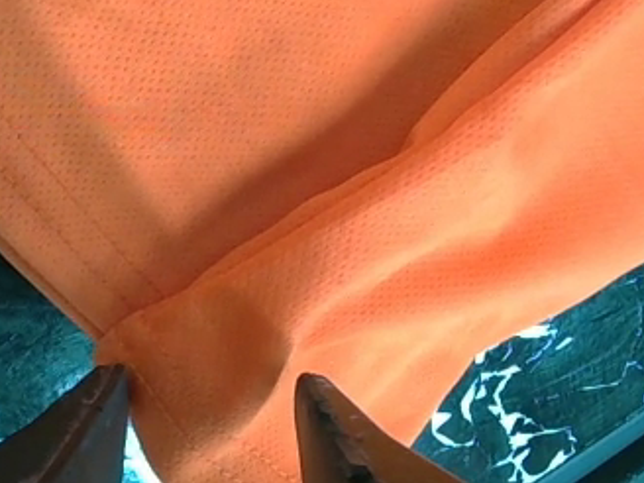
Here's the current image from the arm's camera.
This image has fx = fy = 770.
Relative to where the hand is now, is the orange cloth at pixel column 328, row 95 left or right?
right
tcp to the orange cloth along the approach axis, how far
Report lengths in centimetres. Digits only.
3.9
